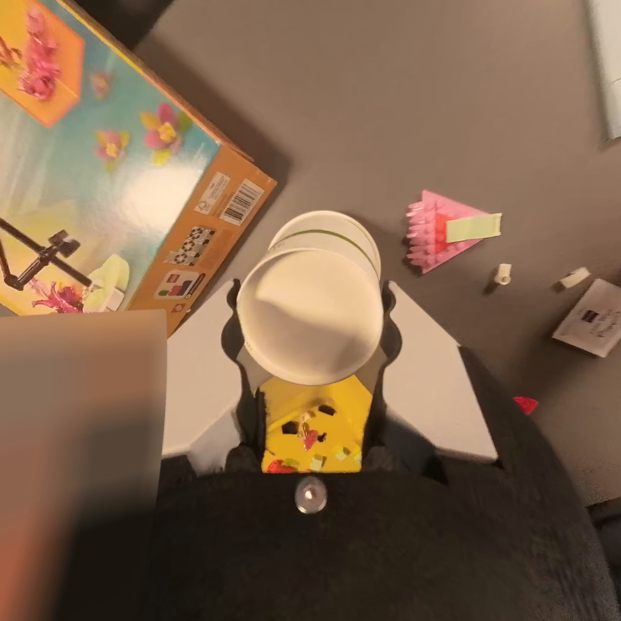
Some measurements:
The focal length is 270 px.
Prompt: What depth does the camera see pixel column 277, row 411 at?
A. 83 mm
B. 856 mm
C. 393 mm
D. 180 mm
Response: D

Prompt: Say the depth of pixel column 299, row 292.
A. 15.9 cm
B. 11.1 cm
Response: B

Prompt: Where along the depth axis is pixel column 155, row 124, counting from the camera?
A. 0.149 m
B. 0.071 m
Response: A

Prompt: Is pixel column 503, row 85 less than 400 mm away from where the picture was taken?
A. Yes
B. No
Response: A

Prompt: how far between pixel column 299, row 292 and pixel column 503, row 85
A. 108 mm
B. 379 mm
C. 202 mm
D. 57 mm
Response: C

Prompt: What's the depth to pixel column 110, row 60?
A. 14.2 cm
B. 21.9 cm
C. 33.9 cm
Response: A

